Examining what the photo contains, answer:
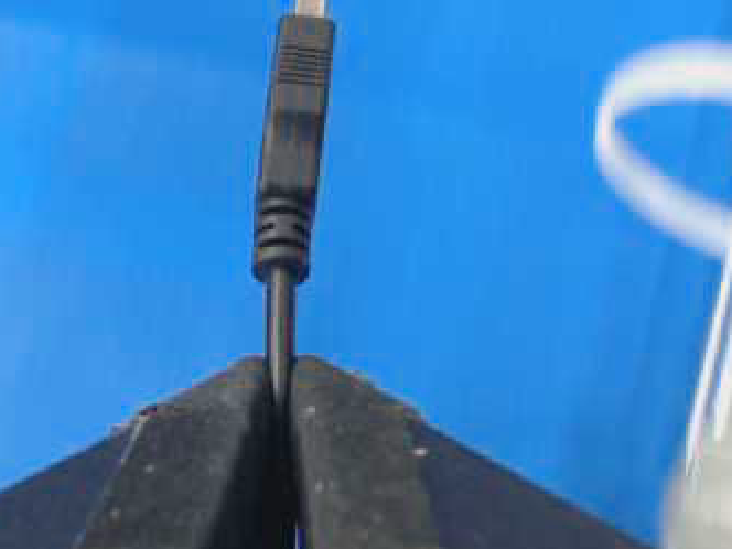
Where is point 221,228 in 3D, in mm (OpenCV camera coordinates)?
(-27, -9, 265)

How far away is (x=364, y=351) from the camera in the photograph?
0.831 ft

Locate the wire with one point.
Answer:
(292, 144)

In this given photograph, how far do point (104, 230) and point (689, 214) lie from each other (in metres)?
0.11

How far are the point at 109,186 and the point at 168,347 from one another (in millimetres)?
36

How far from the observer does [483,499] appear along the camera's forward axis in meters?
0.10

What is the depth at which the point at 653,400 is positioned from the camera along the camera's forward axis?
24.9 cm

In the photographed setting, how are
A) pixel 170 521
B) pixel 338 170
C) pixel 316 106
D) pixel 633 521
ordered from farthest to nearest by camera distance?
pixel 338 170 → pixel 633 521 → pixel 316 106 → pixel 170 521

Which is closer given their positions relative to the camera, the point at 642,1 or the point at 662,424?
the point at 662,424

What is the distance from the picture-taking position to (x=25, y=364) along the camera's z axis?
0.829 ft

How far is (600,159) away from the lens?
0.27 m

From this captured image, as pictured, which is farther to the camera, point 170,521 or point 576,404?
point 576,404

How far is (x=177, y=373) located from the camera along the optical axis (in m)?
0.25

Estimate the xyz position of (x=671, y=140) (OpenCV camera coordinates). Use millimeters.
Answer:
(57, -25, 273)

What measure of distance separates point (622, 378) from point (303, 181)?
0.338 feet

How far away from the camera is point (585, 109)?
10.88 inches

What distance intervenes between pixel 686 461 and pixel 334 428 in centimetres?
11.9

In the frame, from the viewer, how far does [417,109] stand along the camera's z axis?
277mm
